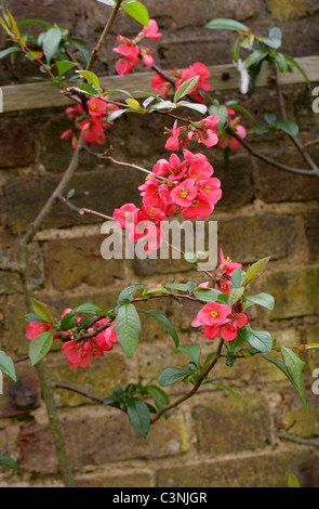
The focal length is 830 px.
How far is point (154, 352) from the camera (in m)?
1.21
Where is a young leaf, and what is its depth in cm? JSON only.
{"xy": [128, 328], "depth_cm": 84.2}
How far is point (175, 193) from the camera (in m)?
0.84
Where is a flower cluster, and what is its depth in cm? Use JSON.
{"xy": [171, 197], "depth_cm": 84.4}
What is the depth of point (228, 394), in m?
1.23
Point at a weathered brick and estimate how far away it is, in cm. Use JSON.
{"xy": [101, 441], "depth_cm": 118.9}
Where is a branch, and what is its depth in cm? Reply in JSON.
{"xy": [195, 387], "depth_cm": 96.4}
